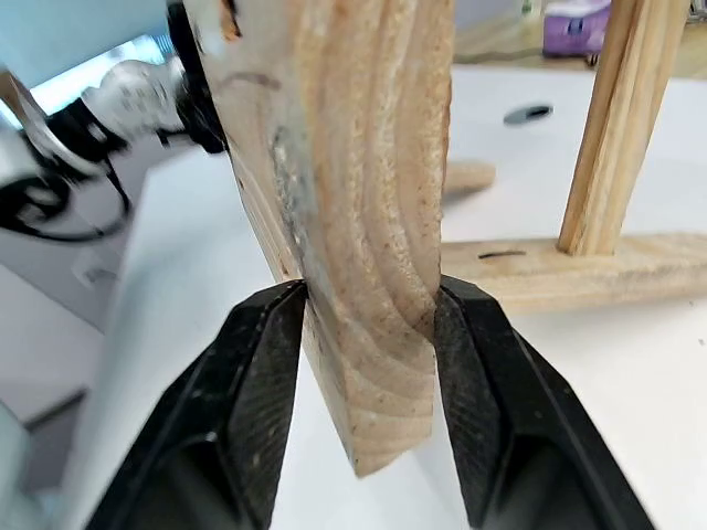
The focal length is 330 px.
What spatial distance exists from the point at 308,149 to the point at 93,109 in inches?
13.60

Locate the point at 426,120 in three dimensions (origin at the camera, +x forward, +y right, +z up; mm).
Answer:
(69, 14, 32)

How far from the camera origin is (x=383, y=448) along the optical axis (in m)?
0.113

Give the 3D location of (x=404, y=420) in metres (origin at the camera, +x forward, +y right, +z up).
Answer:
(0.109, 0.015, -0.047)

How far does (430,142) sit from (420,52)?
0.054 feet

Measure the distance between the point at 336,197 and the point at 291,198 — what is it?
0.017 metres

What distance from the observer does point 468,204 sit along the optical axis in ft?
1.042

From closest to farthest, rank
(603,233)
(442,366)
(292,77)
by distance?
(292,77), (442,366), (603,233)

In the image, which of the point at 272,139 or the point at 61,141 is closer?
the point at 272,139

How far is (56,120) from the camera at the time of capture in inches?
11.59

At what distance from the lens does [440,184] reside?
0.075m

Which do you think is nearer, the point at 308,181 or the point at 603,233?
the point at 308,181

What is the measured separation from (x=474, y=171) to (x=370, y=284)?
28.8 cm

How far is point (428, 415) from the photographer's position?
114 millimetres

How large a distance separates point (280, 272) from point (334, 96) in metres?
0.111

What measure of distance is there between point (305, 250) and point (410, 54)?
48mm

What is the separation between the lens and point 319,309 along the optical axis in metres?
0.095

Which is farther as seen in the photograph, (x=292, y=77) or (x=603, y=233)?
(x=603, y=233)

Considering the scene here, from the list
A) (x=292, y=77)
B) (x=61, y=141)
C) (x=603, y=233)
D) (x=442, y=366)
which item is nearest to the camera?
(x=292, y=77)

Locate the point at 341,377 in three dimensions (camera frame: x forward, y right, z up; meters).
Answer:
(0.094, -0.005, -0.028)

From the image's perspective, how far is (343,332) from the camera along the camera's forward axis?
84mm

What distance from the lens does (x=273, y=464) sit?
0.071 meters

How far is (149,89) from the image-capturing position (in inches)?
11.42
